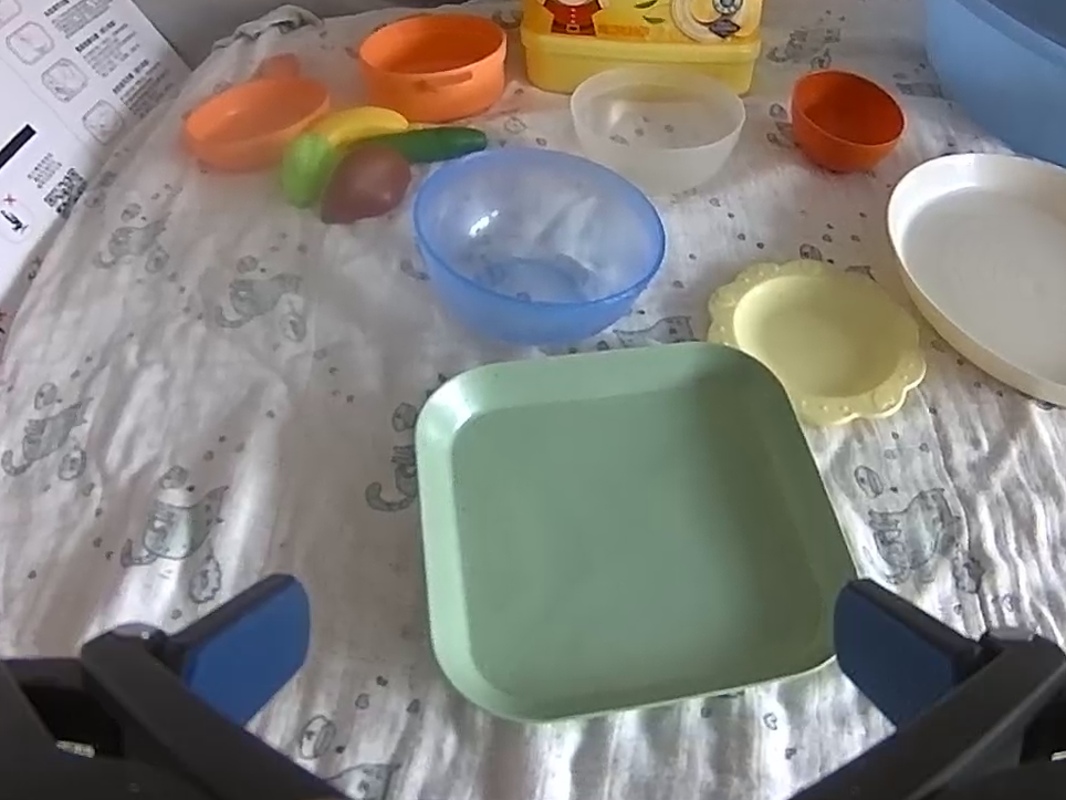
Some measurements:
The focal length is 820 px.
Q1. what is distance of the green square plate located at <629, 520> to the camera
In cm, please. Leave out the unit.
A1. 29.1

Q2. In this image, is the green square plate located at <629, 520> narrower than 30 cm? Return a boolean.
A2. true

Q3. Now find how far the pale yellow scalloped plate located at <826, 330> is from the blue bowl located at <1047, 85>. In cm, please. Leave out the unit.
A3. 22.8

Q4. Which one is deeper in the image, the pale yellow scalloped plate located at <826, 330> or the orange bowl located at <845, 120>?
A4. orange bowl

